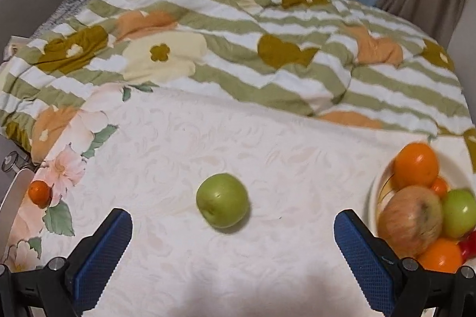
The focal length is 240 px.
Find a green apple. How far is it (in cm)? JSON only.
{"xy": [223, 205], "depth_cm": 21.3}
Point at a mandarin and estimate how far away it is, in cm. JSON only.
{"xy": [39, 192], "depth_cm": 25.0}
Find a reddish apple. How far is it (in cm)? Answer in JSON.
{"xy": [413, 218], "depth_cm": 16.5}
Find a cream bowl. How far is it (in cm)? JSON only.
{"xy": [380, 182], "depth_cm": 22.8}
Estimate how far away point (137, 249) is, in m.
0.234
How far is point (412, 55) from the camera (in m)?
0.661
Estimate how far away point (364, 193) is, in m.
0.252
